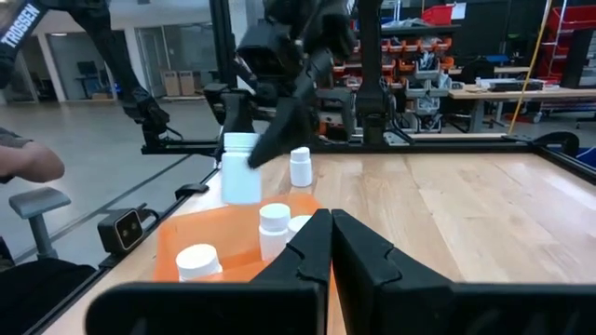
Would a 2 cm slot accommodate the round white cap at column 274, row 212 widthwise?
no
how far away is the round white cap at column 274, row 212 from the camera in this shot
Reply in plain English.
Somewhere near 35.0 cm.
